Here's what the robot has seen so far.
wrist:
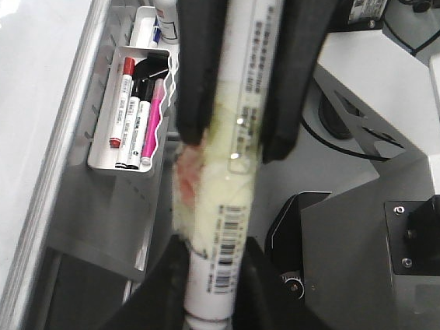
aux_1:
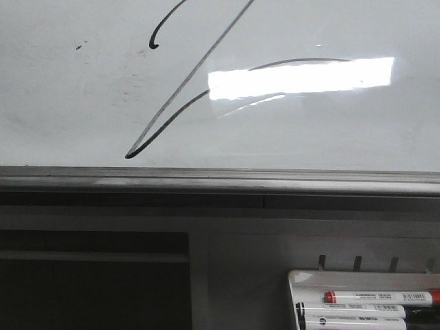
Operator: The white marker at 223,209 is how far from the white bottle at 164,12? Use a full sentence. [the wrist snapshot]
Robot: A straight line from the white bottle at 164,12 to the white marker at 223,209 would be 22 in long.
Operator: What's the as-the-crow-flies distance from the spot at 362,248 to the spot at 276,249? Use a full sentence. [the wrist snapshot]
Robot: The Euclidean distance from the spot at 362,248 to the spot at 276,249 measures 16 in.
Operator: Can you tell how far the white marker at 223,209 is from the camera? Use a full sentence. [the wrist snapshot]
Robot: Seen from the camera, the white marker at 223,209 lies at a depth of 4 in.
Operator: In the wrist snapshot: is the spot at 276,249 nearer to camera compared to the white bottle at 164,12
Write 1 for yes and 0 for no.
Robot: 0
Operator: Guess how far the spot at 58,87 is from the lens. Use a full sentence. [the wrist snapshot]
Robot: The camera sees the spot at 58,87 at a depth of 14 in.
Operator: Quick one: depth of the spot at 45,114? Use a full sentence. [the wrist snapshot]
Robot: The distance between the lens and the spot at 45,114 is 13 in.
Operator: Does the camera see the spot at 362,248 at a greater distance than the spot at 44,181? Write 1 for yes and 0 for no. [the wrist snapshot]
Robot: 1
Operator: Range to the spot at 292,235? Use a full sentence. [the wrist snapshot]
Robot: The spot at 292,235 lies at roughly 40 in from the camera.
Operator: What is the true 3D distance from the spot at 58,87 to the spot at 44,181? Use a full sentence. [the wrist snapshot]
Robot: The direct distance between the spot at 58,87 and the spot at 44,181 works out to 3 in.
